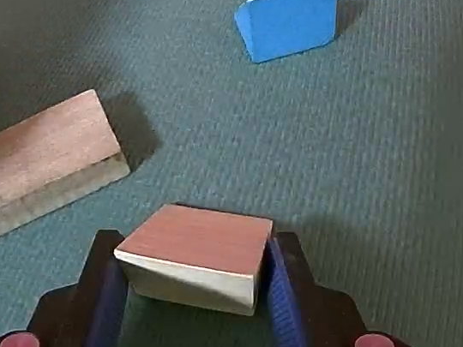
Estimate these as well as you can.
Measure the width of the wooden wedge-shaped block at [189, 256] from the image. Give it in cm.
3.1
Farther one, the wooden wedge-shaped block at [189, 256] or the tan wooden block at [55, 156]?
tan wooden block
